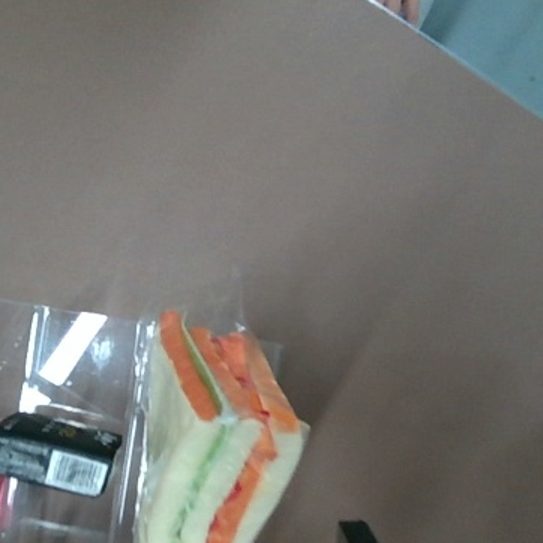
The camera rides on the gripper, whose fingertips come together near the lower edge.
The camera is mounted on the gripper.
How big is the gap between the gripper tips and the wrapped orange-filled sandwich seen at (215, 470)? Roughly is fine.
Around 7 centimeters
